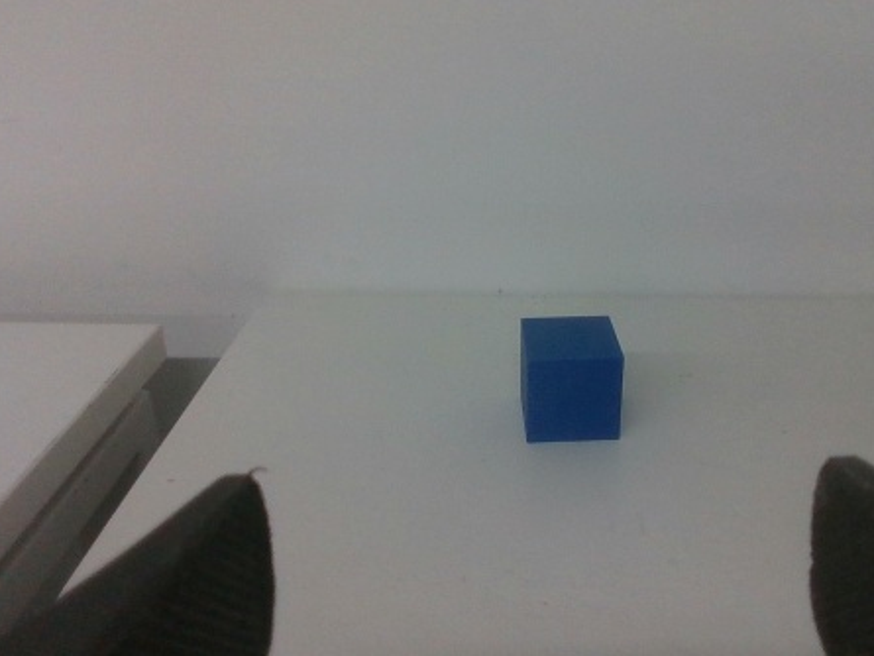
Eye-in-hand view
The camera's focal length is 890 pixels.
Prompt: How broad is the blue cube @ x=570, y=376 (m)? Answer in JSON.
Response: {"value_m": 0.050}

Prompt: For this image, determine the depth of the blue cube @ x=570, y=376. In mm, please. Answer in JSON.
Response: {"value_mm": 443}

